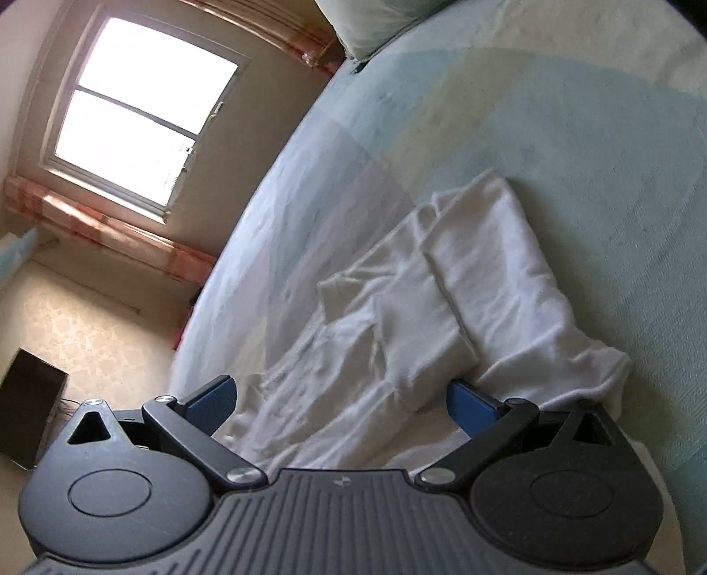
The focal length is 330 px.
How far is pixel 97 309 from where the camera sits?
80.57 inches

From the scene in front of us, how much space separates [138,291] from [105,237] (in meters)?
0.55

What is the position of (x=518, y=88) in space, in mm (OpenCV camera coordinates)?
(130, -157, 176)

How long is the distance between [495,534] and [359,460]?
14.6 cm

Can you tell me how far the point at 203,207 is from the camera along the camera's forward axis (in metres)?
2.29

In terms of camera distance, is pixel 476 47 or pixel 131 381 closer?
pixel 476 47

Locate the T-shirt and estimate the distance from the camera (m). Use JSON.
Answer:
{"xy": [442, 310], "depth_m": 0.170}

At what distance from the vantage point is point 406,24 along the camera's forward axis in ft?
1.49

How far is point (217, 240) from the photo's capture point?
2.46 meters

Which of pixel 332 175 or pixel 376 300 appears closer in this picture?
pixel 376 300

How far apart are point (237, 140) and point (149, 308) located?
149.9 centimetres

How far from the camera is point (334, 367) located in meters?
0.24

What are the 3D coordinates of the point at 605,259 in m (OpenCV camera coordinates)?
(0.110, -0.018, 0.103)

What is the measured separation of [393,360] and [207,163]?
2392mm

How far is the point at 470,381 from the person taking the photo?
136 millimetres

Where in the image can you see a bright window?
[142,111]

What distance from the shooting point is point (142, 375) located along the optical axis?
6.441 feet

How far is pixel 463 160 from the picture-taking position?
208mm

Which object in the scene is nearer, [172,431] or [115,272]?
[172,431]
